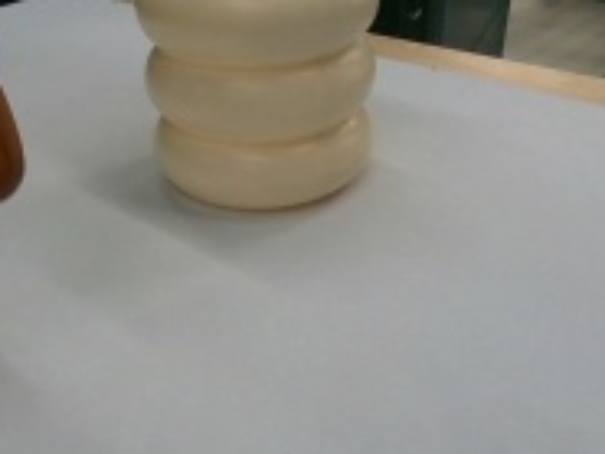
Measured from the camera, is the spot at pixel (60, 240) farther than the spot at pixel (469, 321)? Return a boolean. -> True
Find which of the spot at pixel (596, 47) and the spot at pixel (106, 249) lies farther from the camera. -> the spot at pixel (596, 47)
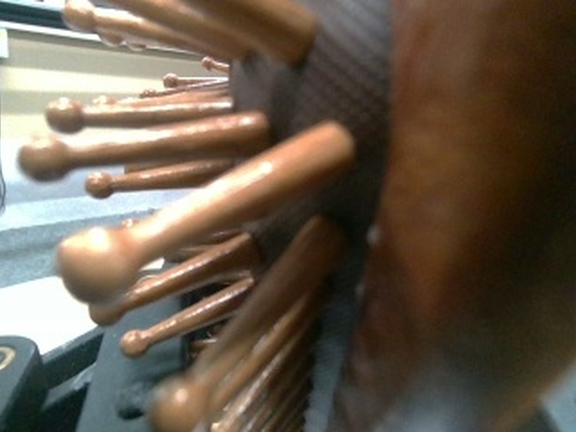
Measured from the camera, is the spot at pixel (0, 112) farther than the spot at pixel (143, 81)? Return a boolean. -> False
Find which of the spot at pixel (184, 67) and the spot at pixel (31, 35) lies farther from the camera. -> the spot at pixel (184, 67)
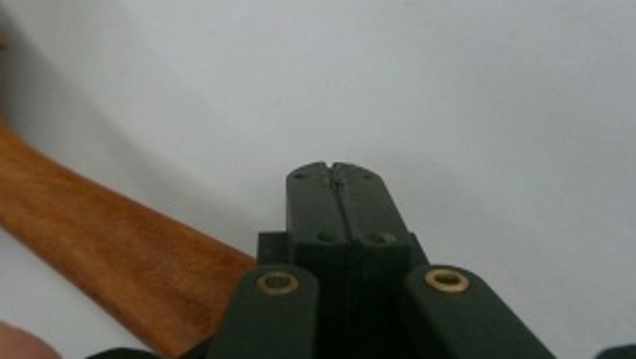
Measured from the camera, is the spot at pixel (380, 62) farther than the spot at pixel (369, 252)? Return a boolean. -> True
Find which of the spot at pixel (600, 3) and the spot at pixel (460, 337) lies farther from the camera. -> the spot at pixel (600, 3)
